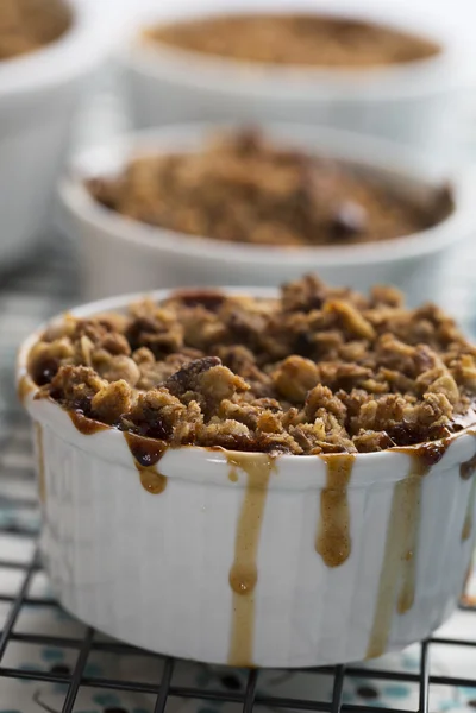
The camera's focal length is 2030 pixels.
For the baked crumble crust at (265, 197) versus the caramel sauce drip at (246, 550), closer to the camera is the caramel sauce drip.
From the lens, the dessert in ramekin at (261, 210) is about 479 millimetres away.
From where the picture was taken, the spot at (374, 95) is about 546 millimetres away.
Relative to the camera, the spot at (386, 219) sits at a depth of 490 millimetres.
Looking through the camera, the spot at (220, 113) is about 547 millimetres away.
